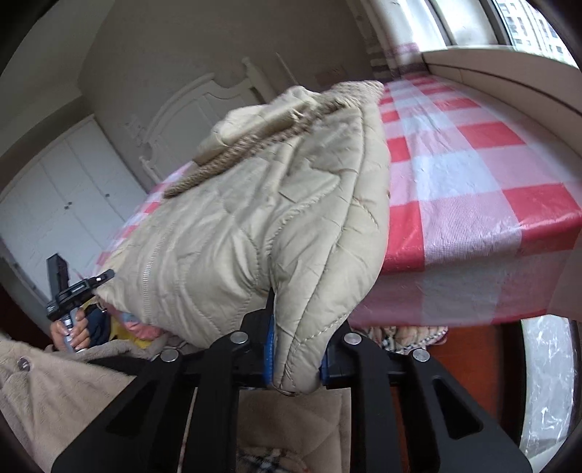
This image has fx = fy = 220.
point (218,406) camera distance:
4.6 cm.
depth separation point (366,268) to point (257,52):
92.2 cm.
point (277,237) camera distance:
12.5 cm.
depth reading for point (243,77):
116.4 cm.
